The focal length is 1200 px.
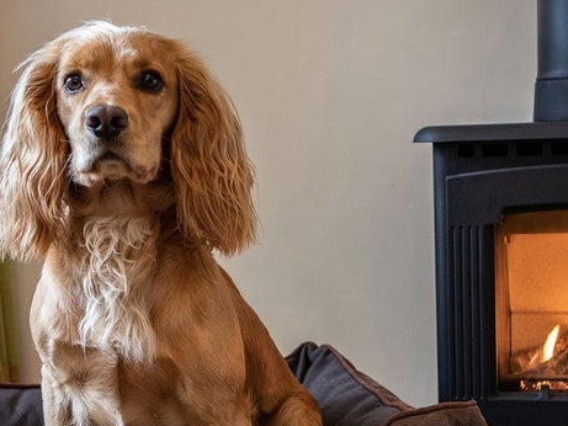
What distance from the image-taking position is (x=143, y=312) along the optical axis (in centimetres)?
179

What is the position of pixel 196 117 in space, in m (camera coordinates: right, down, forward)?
(-0.14, -0.15, 1.88)

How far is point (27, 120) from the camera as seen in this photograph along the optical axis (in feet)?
6.07

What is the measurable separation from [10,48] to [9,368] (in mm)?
767

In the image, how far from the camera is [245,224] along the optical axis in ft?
6.24

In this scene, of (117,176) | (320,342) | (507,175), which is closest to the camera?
(117,176)

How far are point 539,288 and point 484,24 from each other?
673mm

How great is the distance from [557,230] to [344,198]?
2.02 feet

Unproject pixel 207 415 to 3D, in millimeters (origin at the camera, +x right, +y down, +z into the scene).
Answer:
(-117, 309, 1812)

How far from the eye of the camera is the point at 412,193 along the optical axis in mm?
2730

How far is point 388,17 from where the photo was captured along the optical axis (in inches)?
107

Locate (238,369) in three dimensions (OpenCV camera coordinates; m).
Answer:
(-0.07, 0.24, 1.84)

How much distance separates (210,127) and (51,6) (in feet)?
3.77

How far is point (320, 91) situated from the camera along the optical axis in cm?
276

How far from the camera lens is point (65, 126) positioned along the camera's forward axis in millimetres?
1824

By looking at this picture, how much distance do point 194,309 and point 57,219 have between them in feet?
0.81

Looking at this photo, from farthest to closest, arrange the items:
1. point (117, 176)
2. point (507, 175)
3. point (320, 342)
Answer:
point (320, 342)
point (507, 175)
point (117, 176)

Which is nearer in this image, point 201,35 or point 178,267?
point 178,267

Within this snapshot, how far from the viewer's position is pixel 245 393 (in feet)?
6.53

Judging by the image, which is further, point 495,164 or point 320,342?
point 320,342

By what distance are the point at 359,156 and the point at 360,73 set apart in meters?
0.19

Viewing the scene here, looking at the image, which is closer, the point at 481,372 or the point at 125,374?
the point at 125,374

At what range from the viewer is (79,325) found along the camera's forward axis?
180 centimetres
